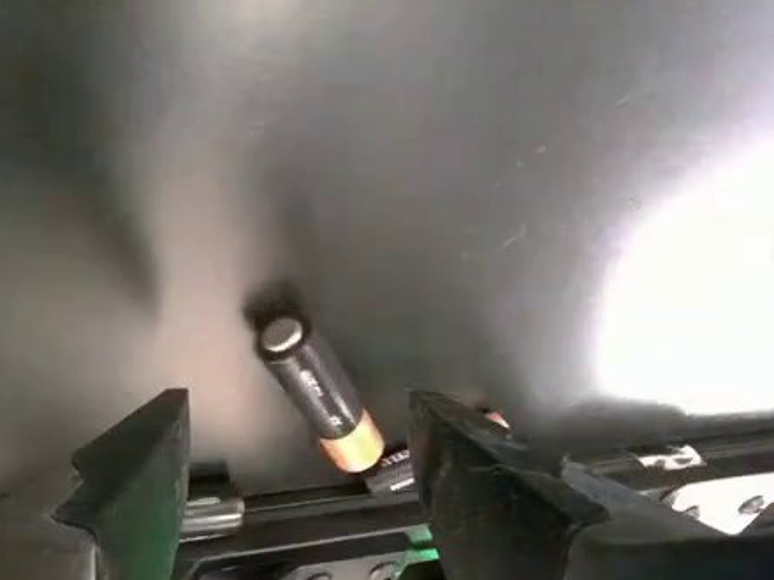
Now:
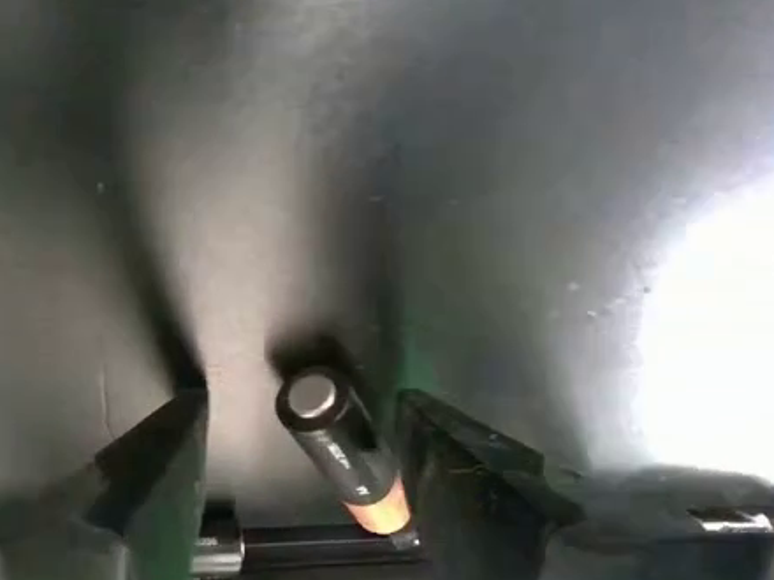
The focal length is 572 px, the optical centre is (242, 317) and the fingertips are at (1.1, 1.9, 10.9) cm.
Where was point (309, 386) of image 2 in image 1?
[279, 326]
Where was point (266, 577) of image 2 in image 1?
[265, 530]
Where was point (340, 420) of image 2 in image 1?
[308, 350]
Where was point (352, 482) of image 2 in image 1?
[324, 411]
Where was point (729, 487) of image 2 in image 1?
[655, 418]
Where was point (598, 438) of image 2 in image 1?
[539, 369]
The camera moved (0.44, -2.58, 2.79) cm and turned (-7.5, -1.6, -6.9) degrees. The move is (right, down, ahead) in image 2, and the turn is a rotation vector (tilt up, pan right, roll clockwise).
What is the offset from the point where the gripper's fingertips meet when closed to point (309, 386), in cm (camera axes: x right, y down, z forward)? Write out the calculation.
Match in image 1: (279, 326)
Lens distortion: small
Corrected for the turn = (279, 326) rotated by (7.5, 1.6, 6.9) degrees = (299, 256)
Disparity in y = 256 − 386 = -130 px
Pixels from centre = 256 − 317 = -61 px
Depth = (focal length × move down − pixels from centre × move ahead) ÷ disparity = (572 × (-2.58) − (-61) × 2.79) ÷ (-130) = (-1475.76 − (-170.19)) ÷ (-130) = -1305.57 ÷ (-130) = 10.0 cm
Right of the camera = (x − centre x) × depth ÷ focal length = (309 − 242) × 10.0 ÷ 572 = 1.2 cm
Down from the camera = (y − centre y) × depth ÷ focal length = (386 − 317) × 10.0 ÷ 572 = 1.2 cm
Offset = (right, down, depth) − fingertips = (1.2, 1.2, 10.0) − (1.1, 1.9, 10.9) = (0.1, -0.7, -0.9) cm
Would closing now pinch that exact spot? yes
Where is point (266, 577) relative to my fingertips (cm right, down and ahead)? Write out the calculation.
Match in image 1: (265, 530)
Lens distortion: small
Corrected for the turn = (265, 530) rotated by (7.5, 1.6, 6.9) degrees = (259, 451)
Disparity in y = 451 − 577 = -126 px
Pixels from centre = 451 − 317 = 134 px
Depth = (focal length × move down − pixels from centre × move ahead) ÷ disparity = (572 × (-2.58) − 134 × 2.79) ÷ (-126) = (-1475.76 − 373.86) ÷ (-126) = -1849.62 ÷ (-126) = 14.7 cm
Right of the camera = (x − centre x) × depth ÷ focal length = (266 − 242) × 14.7 ÷ 572 = 0.6 cm
Down from the camera = (y − centre y) × depth ÷ focal length = (577 − 317) × 14.7 ÷ 572 = 6.7 cm
Offset = (right, down, depth) − fingertips = (0.6, 6.7, 14.7) − (1.1, 1.9, 10.9) = (-0.5, 4.8, 3.8) cm
Would closing now pinch that exact spot? no
